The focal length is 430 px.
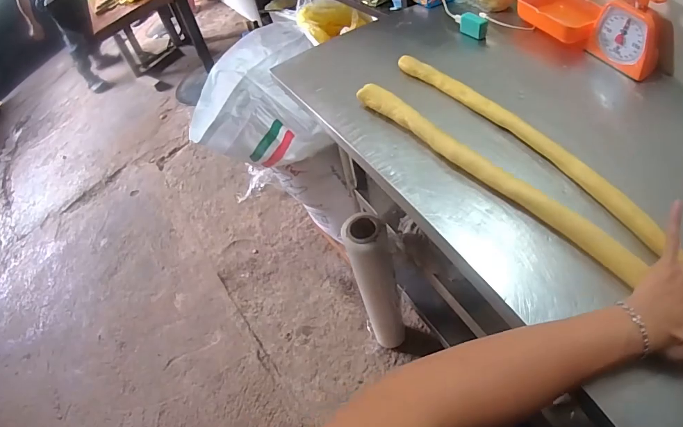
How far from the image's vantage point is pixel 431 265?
31.95 inches

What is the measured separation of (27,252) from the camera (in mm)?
1755

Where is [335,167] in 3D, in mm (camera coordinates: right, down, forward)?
(-16, -110, 1016)

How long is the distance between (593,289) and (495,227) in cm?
13.4

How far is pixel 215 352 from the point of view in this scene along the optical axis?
4.148 feet

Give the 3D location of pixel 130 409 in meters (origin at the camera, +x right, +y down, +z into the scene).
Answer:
(-0.704, 0.598, 1.157)

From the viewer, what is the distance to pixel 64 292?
1.524 meters

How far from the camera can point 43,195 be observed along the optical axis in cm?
206.8

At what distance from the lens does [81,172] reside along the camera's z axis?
2.109m

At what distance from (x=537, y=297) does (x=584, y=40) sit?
525mm

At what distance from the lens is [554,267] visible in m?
0.424

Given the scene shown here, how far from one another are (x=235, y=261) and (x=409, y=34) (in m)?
1.000

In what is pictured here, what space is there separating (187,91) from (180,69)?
38.7 centimetres

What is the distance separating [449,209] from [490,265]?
0.088 metres

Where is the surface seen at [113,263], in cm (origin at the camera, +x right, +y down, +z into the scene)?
(-93.8, 16.9, 156.5)

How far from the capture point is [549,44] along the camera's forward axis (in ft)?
2.263

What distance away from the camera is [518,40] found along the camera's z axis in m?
0.711
